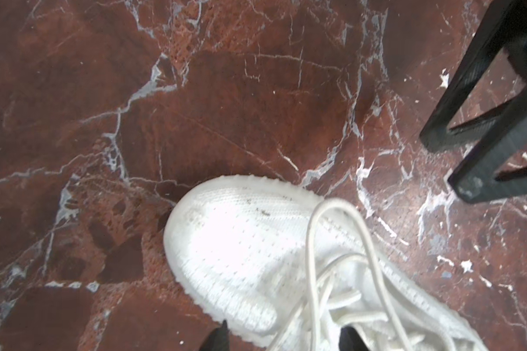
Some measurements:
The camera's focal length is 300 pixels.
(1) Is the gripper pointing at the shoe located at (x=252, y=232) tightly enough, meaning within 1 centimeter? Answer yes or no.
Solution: no
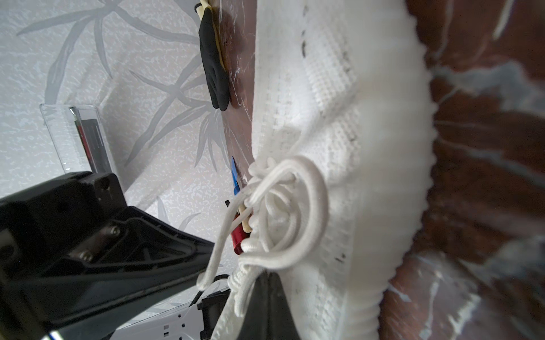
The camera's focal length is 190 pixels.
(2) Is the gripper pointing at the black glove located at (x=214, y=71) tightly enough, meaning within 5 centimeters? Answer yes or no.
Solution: no
